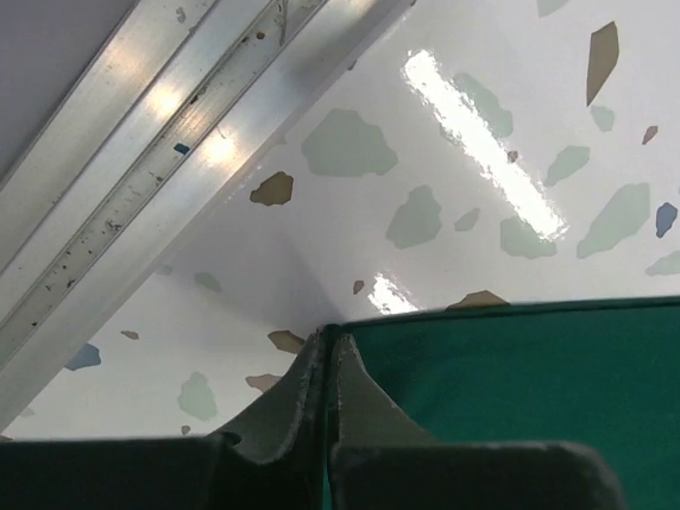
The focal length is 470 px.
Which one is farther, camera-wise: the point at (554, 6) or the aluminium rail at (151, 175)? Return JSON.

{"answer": "aluminium rail at (151, 175)"}

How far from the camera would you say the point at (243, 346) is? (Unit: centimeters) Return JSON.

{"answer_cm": 15.0}

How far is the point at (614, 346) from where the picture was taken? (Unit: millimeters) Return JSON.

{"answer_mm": 153}

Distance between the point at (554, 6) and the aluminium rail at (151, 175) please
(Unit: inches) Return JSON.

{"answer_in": 4.3}

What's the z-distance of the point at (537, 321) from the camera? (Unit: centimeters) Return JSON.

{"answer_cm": 14.6}

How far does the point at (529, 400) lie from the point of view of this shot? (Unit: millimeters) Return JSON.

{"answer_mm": 165}

